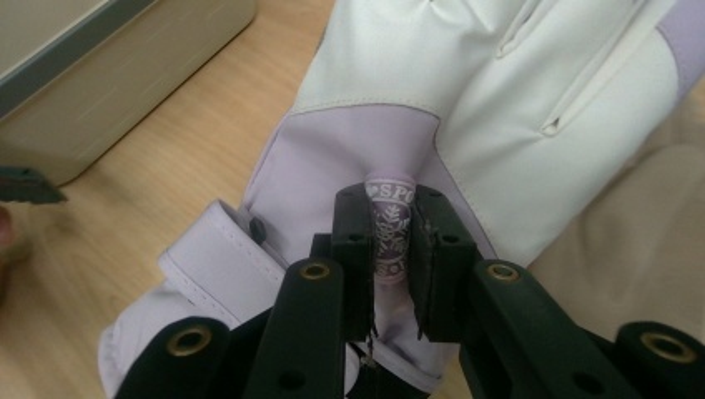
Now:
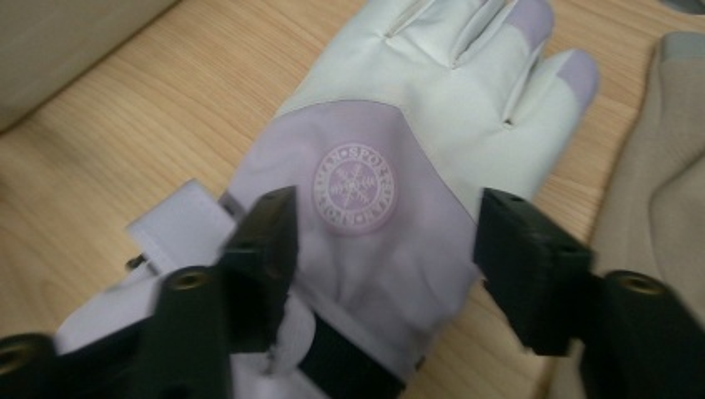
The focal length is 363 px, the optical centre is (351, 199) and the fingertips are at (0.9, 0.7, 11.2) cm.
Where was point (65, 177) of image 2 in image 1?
[122, 214]
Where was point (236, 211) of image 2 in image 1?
[269, 233]
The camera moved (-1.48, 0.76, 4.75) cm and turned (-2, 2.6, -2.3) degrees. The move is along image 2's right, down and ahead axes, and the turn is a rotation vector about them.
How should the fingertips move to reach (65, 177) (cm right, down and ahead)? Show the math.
Same point in image 1: (122, 214)
Lens distortion: small
Without the rotation = (122, 214) rotated by (2, -2.6, 2.3) degrees = (98, 192)
Shift in x = 98 − 65 = 33 px
Pixels from centre = 98 − 351 = -253 px
Depth = (focal length × move right − pixels from centre × move ahead) / shift = (363 × (-1.48) − (-253) × 4.75) / 33 = (-537.24 − (-1201.75)) / 33 = 664.51 / 33 = 20.1 cm
Right of the camera ≈ -16.0 cm
Down from the camera ≈ -1.2 cm
Offset = (right, down, depth) − fingertips = (-16.0, -1.2, 20.1) − (0.9, 0.7, 11.2) = (-16.9, -1.9, 8.9) cm
Would closing now pinch that exact spot? no
